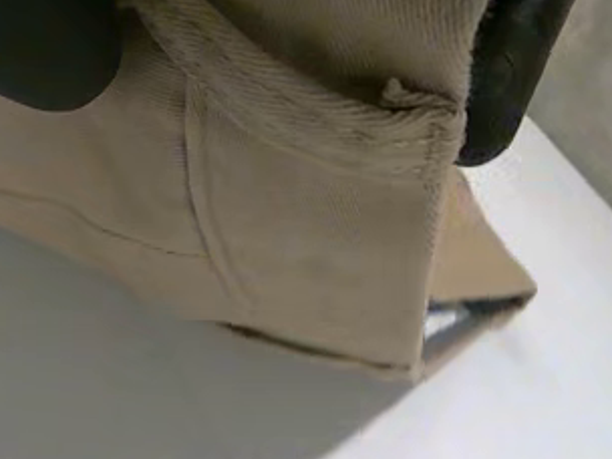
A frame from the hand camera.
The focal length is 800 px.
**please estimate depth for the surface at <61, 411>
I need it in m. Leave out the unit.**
0.214

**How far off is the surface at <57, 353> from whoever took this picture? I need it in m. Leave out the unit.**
0.225

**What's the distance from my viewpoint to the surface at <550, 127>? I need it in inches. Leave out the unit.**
27.9

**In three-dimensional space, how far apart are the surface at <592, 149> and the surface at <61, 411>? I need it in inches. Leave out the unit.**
22.9

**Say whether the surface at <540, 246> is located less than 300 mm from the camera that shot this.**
No

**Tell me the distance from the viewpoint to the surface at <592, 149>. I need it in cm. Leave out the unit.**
69.4

